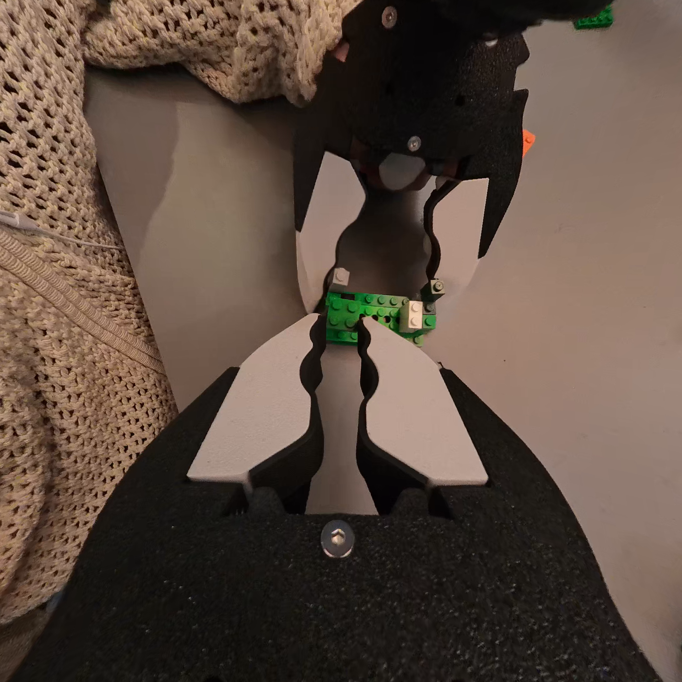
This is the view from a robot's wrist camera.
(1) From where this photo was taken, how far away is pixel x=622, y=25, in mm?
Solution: Around 258 mm.
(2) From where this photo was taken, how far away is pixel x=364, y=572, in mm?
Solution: Around 45 mm.
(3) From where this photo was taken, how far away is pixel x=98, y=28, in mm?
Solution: Around 192 mm.
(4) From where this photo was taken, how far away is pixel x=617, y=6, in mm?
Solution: Around 261 mm.
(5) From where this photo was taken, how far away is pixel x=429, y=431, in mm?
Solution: Around 73 mm.
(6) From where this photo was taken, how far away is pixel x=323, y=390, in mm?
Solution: Around 191 mm.
